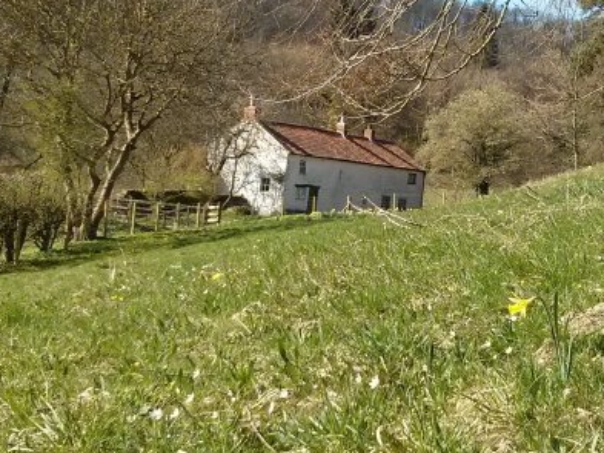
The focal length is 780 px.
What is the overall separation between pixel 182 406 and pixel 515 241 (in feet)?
9.51

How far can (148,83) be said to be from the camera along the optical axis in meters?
29.9

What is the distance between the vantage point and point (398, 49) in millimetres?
5780

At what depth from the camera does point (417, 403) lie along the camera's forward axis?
2.82 meters

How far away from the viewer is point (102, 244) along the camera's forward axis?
2953cm

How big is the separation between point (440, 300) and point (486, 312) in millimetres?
463

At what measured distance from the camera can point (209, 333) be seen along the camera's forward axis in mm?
4750

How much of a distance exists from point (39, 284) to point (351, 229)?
915 centimetres

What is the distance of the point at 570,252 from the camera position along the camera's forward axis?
4575 mm

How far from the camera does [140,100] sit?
31877 mm

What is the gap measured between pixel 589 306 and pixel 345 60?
10.0 ft

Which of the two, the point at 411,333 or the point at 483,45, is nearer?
the point at 411,333

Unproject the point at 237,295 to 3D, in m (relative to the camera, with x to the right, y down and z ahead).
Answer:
(-0.46, 0.50, 5.66)

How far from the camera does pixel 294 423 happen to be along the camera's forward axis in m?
2.92

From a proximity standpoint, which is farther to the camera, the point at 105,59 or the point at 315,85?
the point at 105,59

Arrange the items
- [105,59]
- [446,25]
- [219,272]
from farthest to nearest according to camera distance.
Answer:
[105,59]
[219,272]
[446,25]

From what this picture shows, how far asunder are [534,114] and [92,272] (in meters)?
28.7

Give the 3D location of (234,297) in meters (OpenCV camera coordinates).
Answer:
(-0.48, 0.51, 5.63)

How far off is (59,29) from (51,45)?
1.32 metres

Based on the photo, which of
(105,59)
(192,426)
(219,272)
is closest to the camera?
(192,426)

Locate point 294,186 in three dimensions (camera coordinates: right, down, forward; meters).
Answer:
(-0.49, -2.80, 54.55)

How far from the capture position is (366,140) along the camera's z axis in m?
62.9

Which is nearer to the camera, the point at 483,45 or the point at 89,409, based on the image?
the point at 89,409
